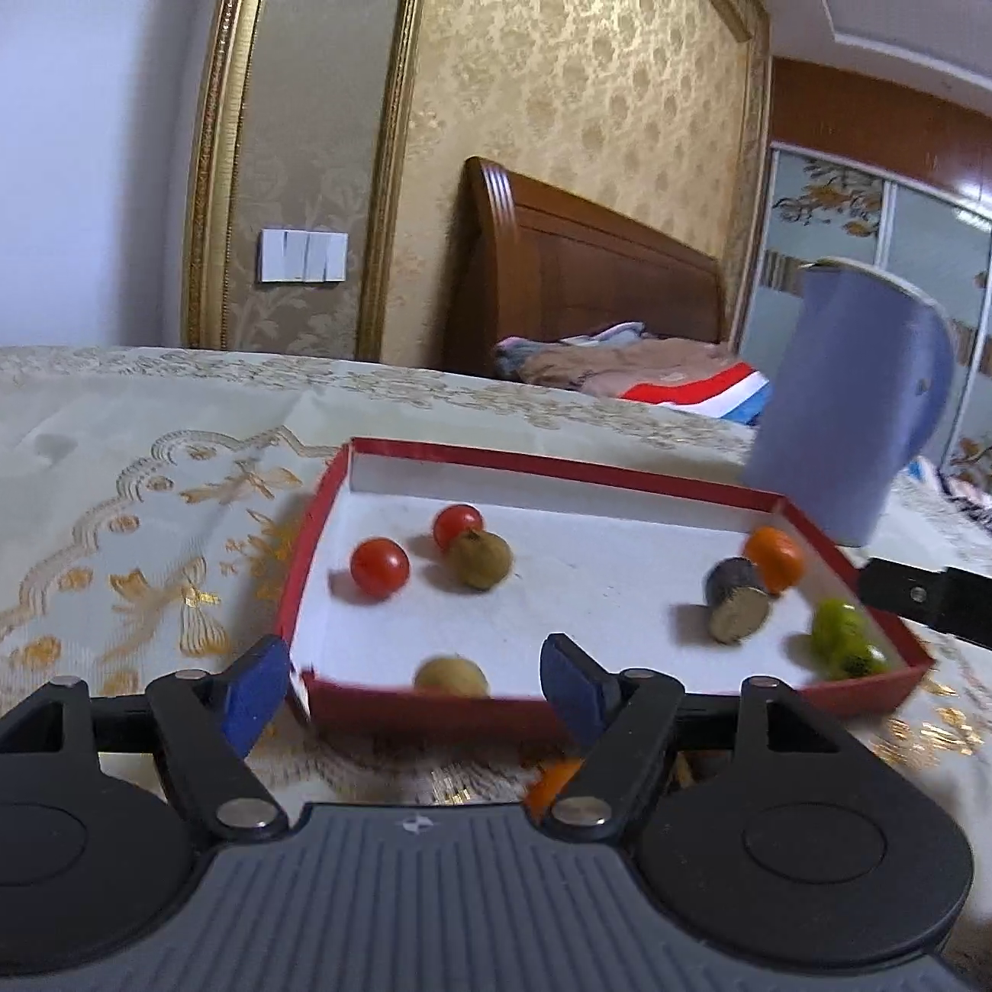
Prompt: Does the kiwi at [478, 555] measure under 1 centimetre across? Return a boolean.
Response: False

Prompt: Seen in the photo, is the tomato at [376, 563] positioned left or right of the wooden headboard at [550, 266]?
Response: left

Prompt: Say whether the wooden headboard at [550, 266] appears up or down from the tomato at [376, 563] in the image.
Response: up

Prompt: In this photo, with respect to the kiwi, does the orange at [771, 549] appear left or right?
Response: right

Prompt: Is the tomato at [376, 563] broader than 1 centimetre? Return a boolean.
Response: True

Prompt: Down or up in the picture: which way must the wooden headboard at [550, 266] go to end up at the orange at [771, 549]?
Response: down

